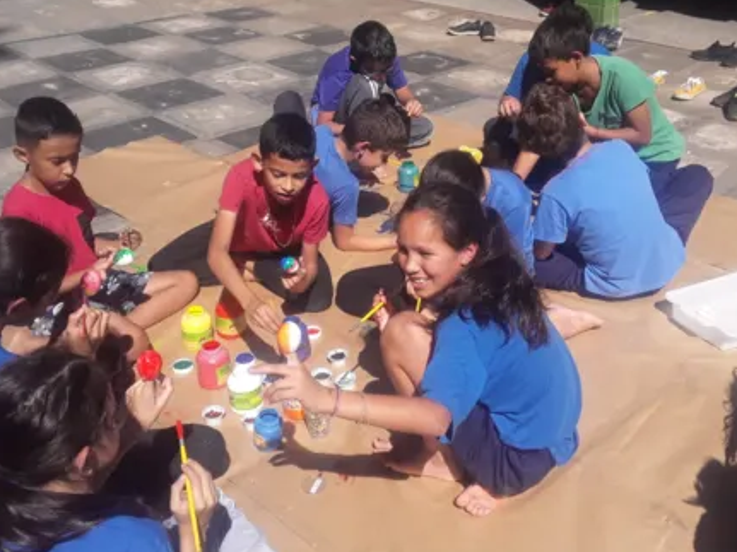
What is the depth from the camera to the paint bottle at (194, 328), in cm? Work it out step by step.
Edge pixels: (194, 303), (194, 352)
Real size across the view ≈ 19.4 cm
Apparent size = 352 - 303 = 49 px
Focal length ≈ 950 px
Depth = focal length × real size / apparent size = 950 × 19.4 / 49 = 376.1 cm
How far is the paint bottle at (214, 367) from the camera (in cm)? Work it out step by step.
Edge pixels: (212, 339), (212, 389)
Real size across the view ≈ 18.2 cm
Apparent size = 389 - 339 = 50 px
Depth = focal length × real size / apparent size = 950 × 18.2 / 50 = 345.8 cm
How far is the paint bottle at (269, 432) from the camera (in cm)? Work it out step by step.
Edge pixels: (268, 407), (268, 451)
Real size across the view ≈ 14.6 cm
Apparent size = 451 - 407 = 44 px
Depth = focal length × real size / apparent size = 950 × 14.6 / 44 = 315.2 cm
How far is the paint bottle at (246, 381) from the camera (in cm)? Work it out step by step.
Edge pixels: (245, 352), (243, 417)
Real size across the view ≈ 22.7 cm
Apparent size = √((245 - 243)² + (417 - 352)²) = 65 px
Depth = focal length × real size / apparent size = 950 × 22.7 / 65 = 331.8 cm
